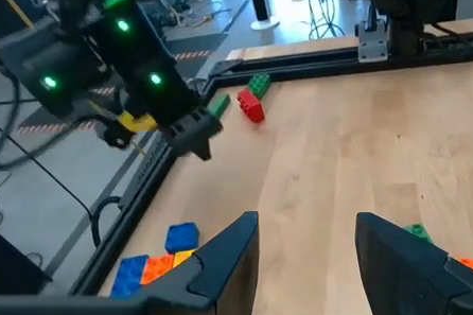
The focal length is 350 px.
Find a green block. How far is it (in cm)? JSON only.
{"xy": [259, 83], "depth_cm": 62.6}
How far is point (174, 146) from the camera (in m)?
0.35
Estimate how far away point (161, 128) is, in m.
0.37
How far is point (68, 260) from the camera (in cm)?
160.0
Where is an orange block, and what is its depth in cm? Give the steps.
Location: (158, 261)
Endpoints: (142, 275), (173, 255)
Size in the image = sqrt((173 - 142)^2 + (275 - 255)^2) = 37 px
Physical size ≈ 3.7 cm
Depth = focal length * physical size / size in the image = 350 * 3.7 / 37 = 35.0 cm
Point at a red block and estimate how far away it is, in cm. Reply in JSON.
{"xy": [249, 104], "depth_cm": 55.5}
